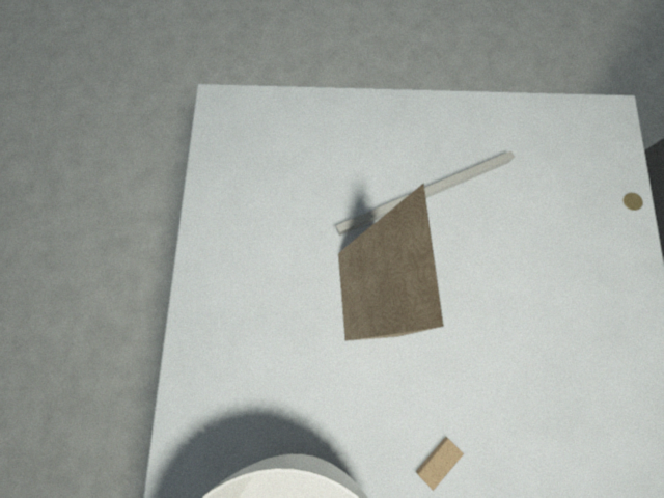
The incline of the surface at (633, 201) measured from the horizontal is 0 degrees.
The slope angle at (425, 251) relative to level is 73 degrees.
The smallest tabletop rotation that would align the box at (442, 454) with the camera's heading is 45 degrees.
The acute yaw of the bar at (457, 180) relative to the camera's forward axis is 67 degrees.
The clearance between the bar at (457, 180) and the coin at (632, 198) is 0.150 metres.
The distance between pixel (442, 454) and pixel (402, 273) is 0.234 metres.
